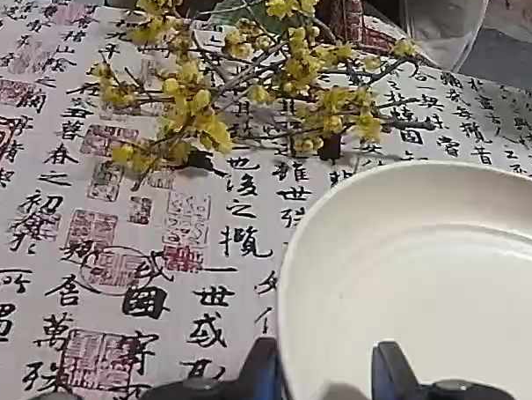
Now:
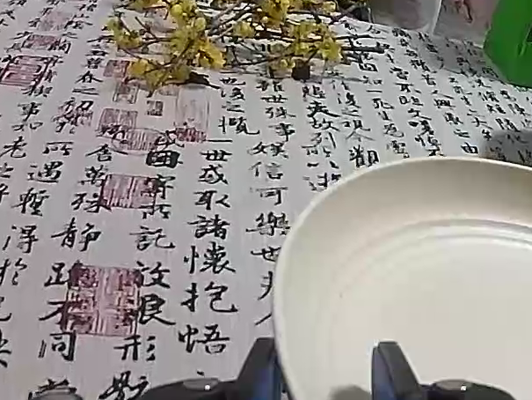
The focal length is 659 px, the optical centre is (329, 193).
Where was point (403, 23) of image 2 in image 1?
[443, 29]
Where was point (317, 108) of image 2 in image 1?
hidden
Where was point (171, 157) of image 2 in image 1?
[156, 297]
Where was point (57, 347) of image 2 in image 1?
out of view
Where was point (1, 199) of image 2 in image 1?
out of view
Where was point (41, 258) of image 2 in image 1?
out of view
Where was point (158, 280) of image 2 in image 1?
out of view
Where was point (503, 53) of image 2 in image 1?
out of view
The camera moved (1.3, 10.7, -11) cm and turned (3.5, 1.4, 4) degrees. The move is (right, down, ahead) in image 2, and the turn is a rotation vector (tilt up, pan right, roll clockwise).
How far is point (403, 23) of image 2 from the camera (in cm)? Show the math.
Match in image 1: (443, 29)
Lens distortion: small
With the camera's turn undone = (443, 29) rotated by (-3.5, -1.4, -4) degrees = (415, 65)
Shift in y = 65 - 23 = 42 px
Pixels from centre = 65 - 193 = -128 px
Depth = (focal length * move down - pixels from centre * move ahead) / shift = (659 * 10.7 - (-128) * (-11)) / 42 = (7051.3 - 1408) / 42 = 5643.3 / 42 = 134.4 cm
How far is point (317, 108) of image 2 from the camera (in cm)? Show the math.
Match in image 1: hidden, so can't triangulate
Depth: about 54.7 cm
